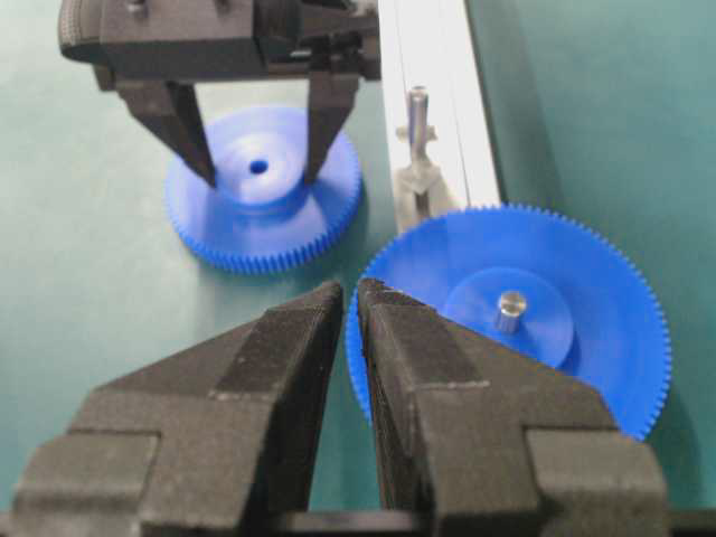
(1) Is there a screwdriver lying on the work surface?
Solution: No, there is no screwdriver in view.
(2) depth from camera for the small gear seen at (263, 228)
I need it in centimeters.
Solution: Around 42.9 centimetres
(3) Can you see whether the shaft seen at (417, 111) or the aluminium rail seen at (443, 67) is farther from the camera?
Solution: The aluminium rail
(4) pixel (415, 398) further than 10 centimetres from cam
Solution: No
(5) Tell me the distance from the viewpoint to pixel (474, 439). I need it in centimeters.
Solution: Around 7.7 centimetres
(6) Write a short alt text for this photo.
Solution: Two blue gears on a green surface, one held by a dark gripper and the other beside a pale metal bar.
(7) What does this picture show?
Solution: Seen from above the dark fingers of one gripper, a second gripper grasps a blue toothed wheel while a bigger blue toothed wheel sits around a metal pin near a silvery bar on a teal-green surface.
